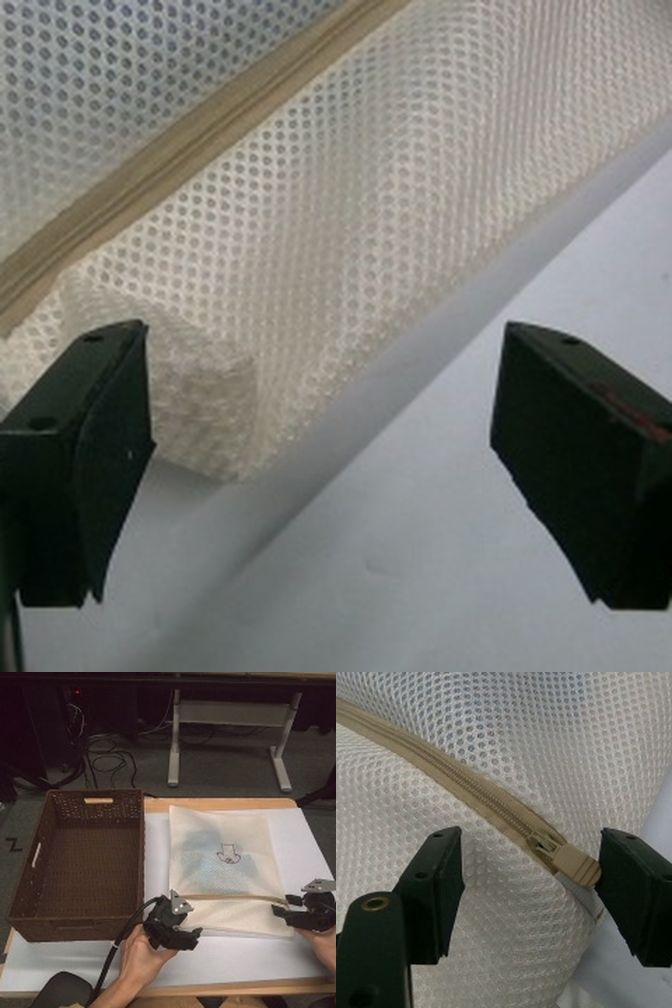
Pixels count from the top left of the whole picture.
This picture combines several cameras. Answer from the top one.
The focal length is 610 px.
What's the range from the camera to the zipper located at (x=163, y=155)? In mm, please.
163 millimetres
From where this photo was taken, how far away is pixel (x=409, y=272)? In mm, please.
156 millimetres
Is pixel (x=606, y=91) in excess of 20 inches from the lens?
nope
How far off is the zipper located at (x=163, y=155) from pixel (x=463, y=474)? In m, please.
0.116 metres
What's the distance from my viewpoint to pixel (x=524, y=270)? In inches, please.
7.4 inches
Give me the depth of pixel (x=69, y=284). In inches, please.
5.7 inches
